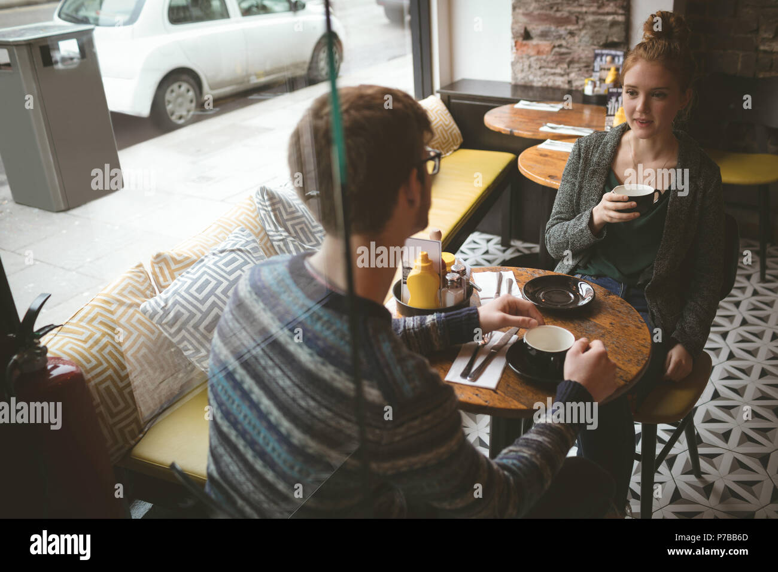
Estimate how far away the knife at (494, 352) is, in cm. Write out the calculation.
Opposite edges: (515, 327), (469, 381)
Real size across the line of sight ≈ 16.3 cm
Size in pixels = √((515 - 469)² + (381 - 327)²) = 71 px
Focal length ≈ 640 px
Depth = focal length · real size / size in pixels = 640 · 16.3 / 71 = 146.9 cm
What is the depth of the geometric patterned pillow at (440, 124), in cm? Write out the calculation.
Opposite edges: (424, 98), (451, 153)
Real size across the line of sight ≈ 37.6 cm
Size in pixels = √((451 - 424)² + (153 - 98)²) = 61 px
Depth = focal length · real size / size in pixels = 640 · 37.6 / 61 = 394.5 cm
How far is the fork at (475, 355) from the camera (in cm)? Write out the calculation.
Opposite edges: (488, 333), (462, 378)
Real size across the line of sight ≈ 12.1 cm
Size in pixels = √((488 - 462)² + (378 - 333)²) = 52 px
Depth = focal length · real size / size in pixels = 640 · 12.1 / 52 = 148.9 cm
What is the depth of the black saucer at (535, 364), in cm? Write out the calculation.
Opposite edges: (508, 348), (562, 380)
Real size across the line of sight ≈ 13.4 cm
Size in pixels = √((562 - 508)² + (380 - 348)²) = 63 px
Depth = focal length · real size / size in pixels = 640 · 13.4 / 63 = 136.1 cm
